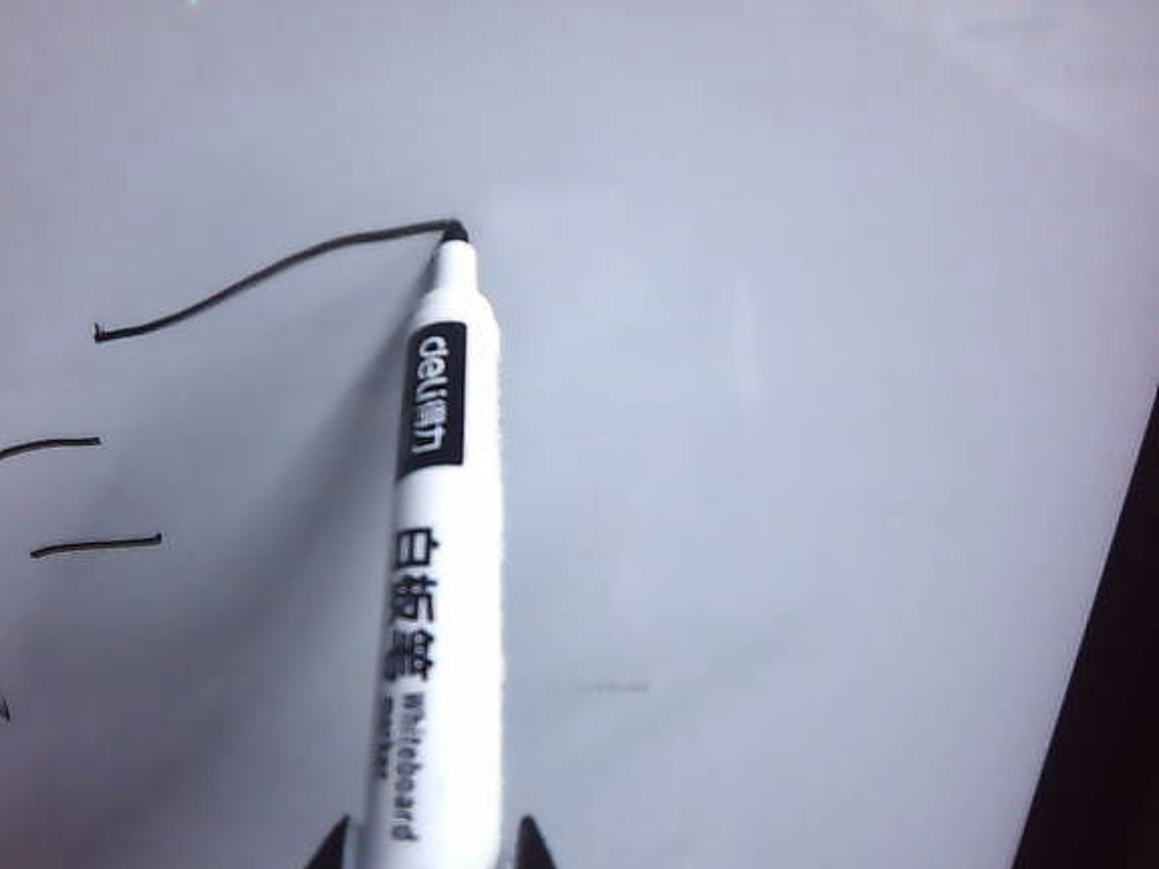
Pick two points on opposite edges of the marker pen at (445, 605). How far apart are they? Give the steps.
Real span ≈ 1.5 cm
Endpoints: (387, 600), (503, 611)
Span in the image = √((503 - 387)² + (611 - 600)²) = 117 px
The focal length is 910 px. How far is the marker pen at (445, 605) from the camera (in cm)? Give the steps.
Distance from the camera = focal length · real span / span in the image = 910 · 1.5 / 117 = 11.7 cm
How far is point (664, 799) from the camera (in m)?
0.250
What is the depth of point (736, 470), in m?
0.188
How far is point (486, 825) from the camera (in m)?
0.093
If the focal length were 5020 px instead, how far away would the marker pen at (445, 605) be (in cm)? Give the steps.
Distance from the camera = focal length · real span / span in the image = 5020 · 1.5 / 117 = 64.4 cm
